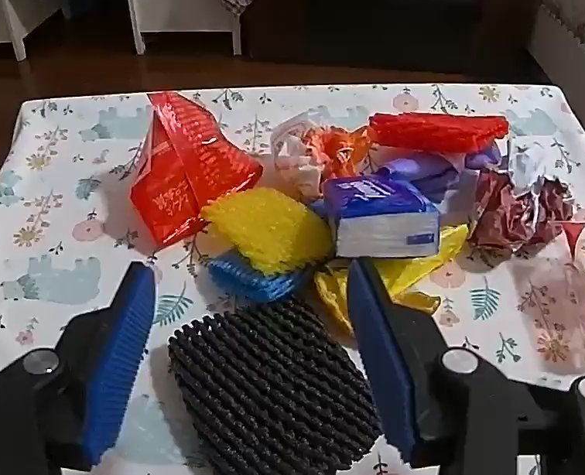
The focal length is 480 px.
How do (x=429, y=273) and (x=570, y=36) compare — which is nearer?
(x=429, y=273)

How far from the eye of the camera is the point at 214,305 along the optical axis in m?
0.265

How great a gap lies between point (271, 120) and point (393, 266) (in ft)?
0.617

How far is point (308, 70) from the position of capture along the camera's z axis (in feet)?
4.626

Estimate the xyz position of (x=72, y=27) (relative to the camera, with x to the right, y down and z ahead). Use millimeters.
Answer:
(-932, -865, 1715)

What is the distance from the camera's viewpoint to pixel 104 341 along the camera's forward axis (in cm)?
8.8

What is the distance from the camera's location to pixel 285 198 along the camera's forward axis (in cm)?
29.4

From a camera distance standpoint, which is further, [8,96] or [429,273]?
[8,96]

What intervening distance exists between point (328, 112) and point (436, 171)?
11.9 cm

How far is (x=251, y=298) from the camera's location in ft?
0.819

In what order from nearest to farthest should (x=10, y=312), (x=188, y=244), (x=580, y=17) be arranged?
1. (x=10, y=312)
2. (x=188, y=244)
3. (x=580, y=17)

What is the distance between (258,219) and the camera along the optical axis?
27.5cm

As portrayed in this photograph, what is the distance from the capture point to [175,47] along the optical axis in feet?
5.072

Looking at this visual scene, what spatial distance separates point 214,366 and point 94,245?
0.128 metres

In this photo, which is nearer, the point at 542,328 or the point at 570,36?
the point at 542,328

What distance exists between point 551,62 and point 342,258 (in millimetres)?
1290

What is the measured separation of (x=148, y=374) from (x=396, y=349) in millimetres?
177

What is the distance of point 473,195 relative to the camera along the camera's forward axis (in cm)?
31.3

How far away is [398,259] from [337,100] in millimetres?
194

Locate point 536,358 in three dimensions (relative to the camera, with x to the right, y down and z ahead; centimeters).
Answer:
(13.5, 7.2, 23.5)

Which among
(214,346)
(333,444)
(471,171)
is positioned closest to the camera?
(333,444)

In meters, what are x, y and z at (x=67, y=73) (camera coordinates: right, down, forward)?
(-0.779, -0.547, 1.446)

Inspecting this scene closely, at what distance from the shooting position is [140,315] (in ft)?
0.358
